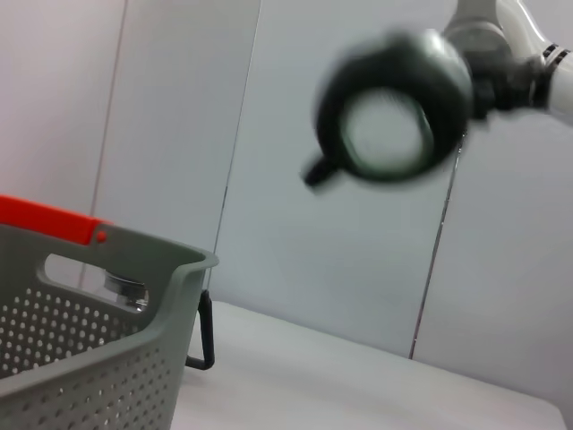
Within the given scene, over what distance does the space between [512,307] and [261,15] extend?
0.66 meters

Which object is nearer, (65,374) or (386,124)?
(65,374)

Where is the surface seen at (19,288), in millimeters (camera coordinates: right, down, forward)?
(-226, 61, 475)

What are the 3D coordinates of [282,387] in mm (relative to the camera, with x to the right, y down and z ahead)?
(2, 211, 683)

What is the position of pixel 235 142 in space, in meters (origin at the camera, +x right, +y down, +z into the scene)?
(-0.083, -0.141, 1.010)

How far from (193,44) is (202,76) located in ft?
0.18

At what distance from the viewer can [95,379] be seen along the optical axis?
11.16 inches

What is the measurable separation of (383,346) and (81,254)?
629 millimetres

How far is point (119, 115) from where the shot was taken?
0.67 m

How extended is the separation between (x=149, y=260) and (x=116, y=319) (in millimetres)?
61

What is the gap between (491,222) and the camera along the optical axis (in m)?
0.89

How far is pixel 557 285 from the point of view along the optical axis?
0.86 meters

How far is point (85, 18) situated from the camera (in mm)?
585

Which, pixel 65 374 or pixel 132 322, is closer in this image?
pixel 65 374

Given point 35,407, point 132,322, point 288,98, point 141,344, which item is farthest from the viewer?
point 288,98

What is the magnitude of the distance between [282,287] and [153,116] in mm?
414

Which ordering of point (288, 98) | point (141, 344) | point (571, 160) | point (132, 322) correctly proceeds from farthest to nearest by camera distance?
point (288, 98) > point (571, 160) > point (132, 322) > point (141, 344)

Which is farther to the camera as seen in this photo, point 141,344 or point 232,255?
point 232,255

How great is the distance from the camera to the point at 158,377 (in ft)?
1.15

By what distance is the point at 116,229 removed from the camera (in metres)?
0.45

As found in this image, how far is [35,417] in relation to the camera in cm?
25.0

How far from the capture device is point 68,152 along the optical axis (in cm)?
60.2

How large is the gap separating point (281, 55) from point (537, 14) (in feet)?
1.37
